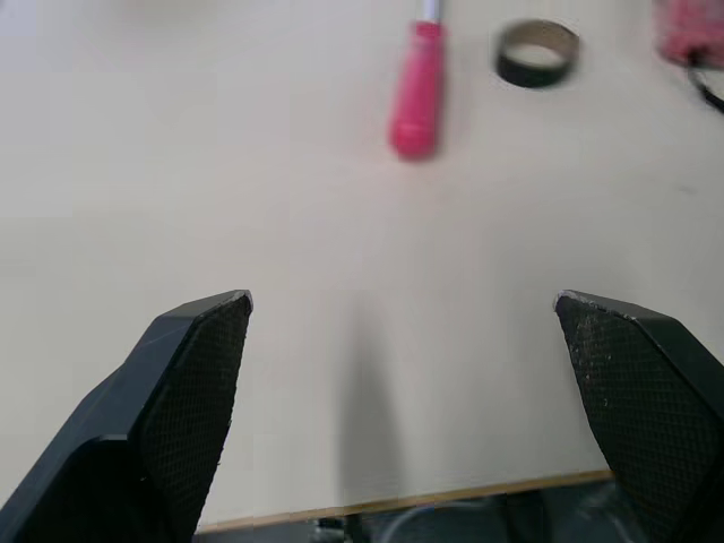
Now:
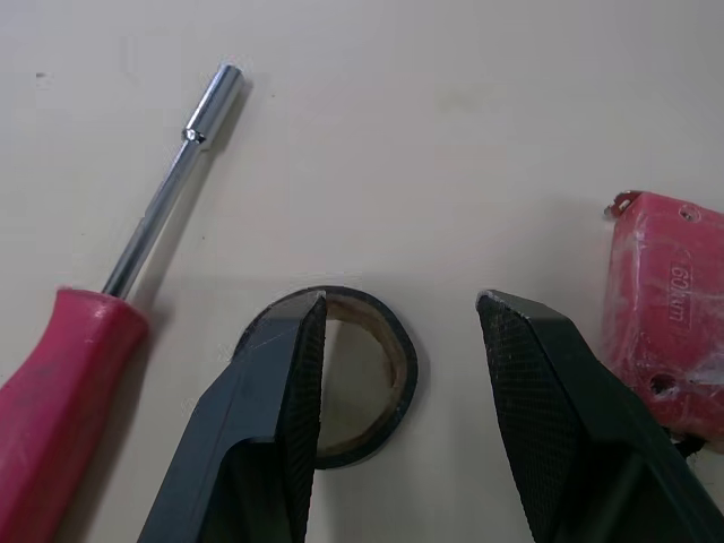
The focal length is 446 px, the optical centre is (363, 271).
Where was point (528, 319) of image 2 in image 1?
on the gripper
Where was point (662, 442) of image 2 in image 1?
on the gripper
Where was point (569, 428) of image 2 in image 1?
on the gripper
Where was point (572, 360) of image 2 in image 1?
on the gripper
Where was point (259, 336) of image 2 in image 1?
on the gripper
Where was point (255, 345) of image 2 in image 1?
on the gripper
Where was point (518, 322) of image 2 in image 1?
on the gripper
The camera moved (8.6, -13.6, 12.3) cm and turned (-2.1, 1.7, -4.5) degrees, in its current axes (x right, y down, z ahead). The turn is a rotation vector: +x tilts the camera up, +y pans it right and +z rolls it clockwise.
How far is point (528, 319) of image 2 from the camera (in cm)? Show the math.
Match in image 1: it moves with the camera, so can't triangulate
Depth by eye: about 7.4 cm
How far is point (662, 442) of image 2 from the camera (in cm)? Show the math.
Match in image 1: it moves with the camera, so can't triangulate
Depth by eye: about 5.6 cm
